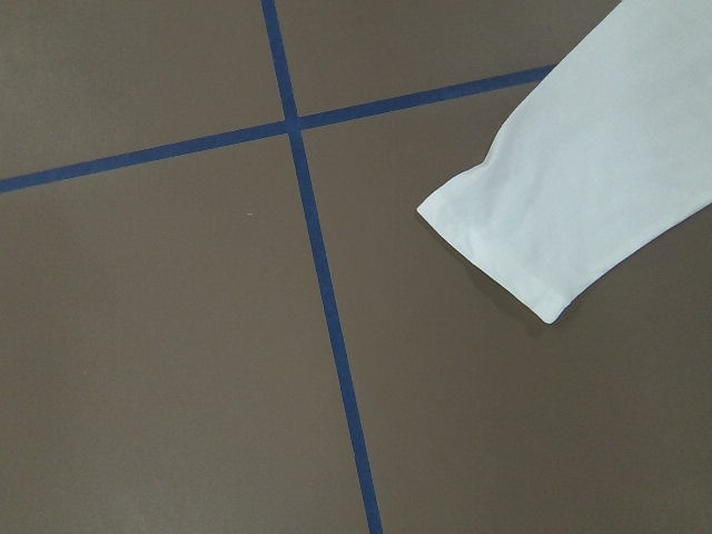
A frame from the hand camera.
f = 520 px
estimated depth of the point at (528, 460):
390 mm.
depth reading for the point at (190, 490):
392 mm.
range to the point at (67, 209):
392 mm.
